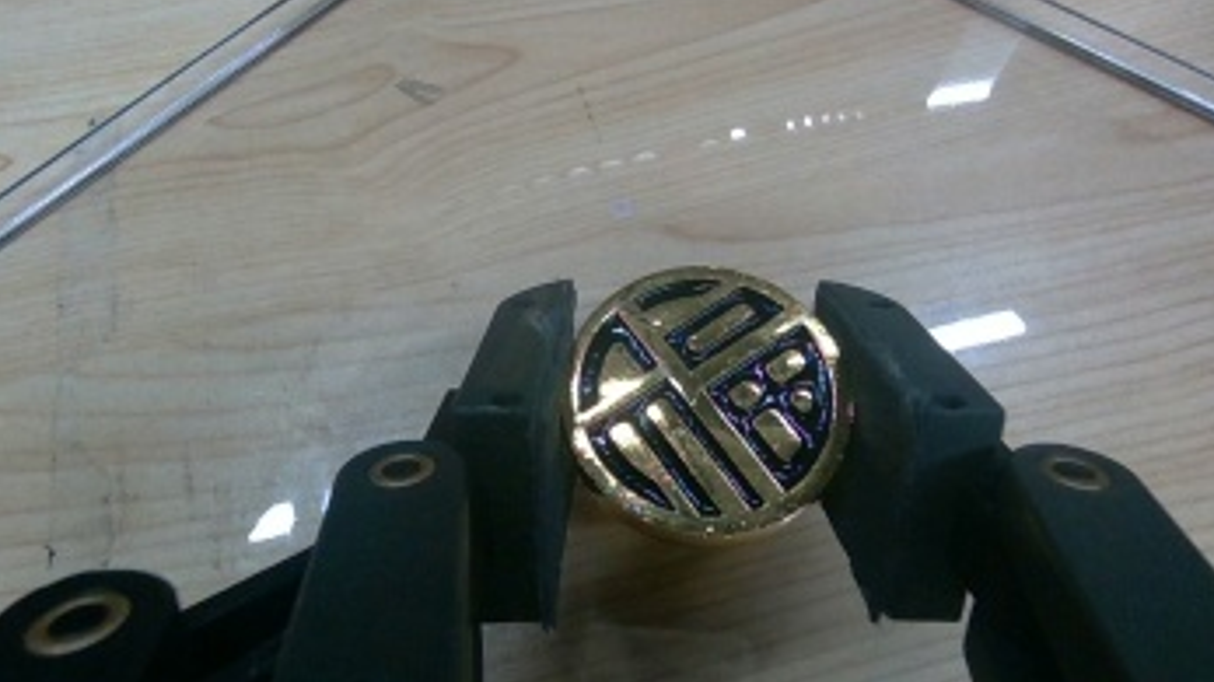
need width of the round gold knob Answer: It measures about 26 millimeters.
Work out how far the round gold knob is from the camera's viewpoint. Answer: 73 millimeters or so.
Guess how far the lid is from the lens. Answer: The depth is 141 millimeters.
